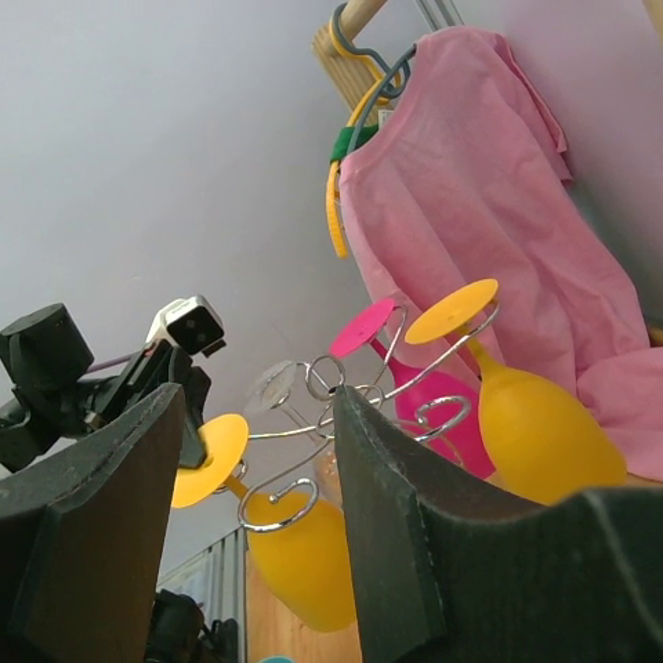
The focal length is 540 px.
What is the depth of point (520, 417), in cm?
36.3
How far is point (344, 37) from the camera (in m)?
0.580
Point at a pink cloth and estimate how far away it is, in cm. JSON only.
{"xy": [463, 207], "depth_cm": 62.9}
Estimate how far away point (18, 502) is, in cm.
7.0
